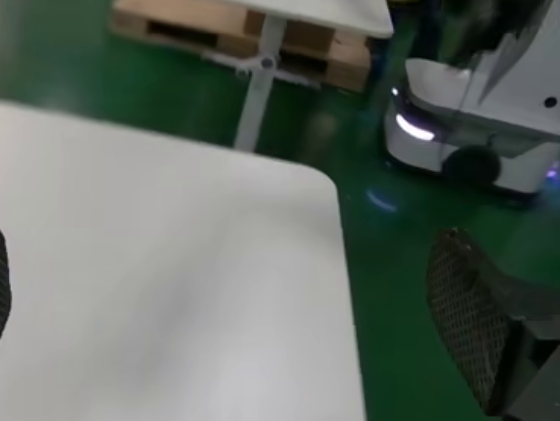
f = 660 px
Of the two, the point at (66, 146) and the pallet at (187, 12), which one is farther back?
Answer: The pallet at (187, 12).
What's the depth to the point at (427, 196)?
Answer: ~210 cm.
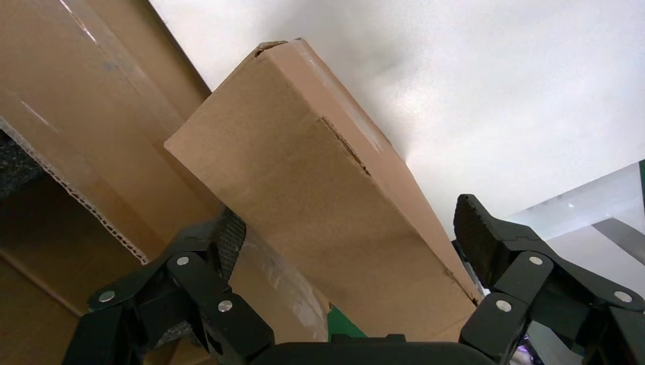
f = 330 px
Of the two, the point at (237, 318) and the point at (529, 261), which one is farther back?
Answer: The point at (529, 261).
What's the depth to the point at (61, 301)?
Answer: ~41 cm.
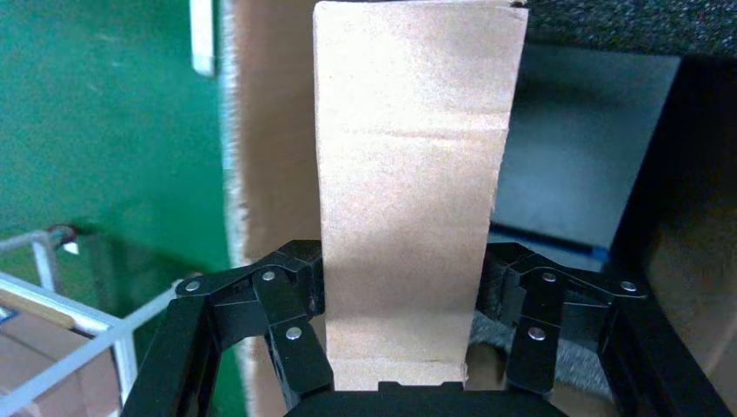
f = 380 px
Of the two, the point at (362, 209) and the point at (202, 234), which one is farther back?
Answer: The point at (202, 234).
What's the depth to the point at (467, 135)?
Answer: ~11 cm.
